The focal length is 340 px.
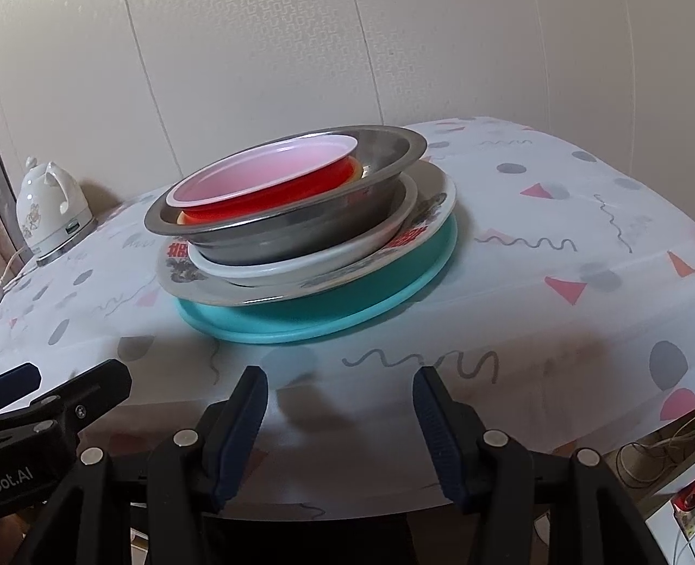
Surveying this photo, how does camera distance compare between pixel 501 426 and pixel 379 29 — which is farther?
pixel 379 29

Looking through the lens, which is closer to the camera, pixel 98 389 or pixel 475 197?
pixel 98 389

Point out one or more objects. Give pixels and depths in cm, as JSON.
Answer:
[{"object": "flat round teal plate", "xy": [342, 320], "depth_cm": 15.5}, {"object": "shallow white dish", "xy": [304, 260], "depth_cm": 14.7}, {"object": "pale pink plastic bowl", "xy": [265, 171], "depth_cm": 21.2}, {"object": "broad stainless steel bowl", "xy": [314, 225], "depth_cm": 14.2}, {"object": "red plastic bowl", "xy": [293, 192], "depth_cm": 13.8}]

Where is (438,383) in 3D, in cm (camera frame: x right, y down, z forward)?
(2.8, 3.1, 9.7)

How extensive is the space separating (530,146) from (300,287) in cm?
32.8

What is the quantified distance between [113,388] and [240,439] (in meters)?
0.077

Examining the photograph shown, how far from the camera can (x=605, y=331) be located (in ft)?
0.405

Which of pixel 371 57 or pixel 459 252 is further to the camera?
pixel 371 57

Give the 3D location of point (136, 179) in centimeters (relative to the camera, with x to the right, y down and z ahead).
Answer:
(-40.0, -19.6, 52.1)

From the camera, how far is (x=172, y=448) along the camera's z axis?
66 millimetres

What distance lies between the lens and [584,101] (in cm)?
49.9

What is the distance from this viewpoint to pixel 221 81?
1.486 feet

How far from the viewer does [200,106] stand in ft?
1.550

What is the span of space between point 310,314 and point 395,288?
0.043 metres

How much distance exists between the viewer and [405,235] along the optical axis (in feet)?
0.536

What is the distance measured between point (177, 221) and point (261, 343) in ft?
0.265

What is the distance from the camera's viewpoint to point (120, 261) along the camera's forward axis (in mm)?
296

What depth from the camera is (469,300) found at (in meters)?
0.162
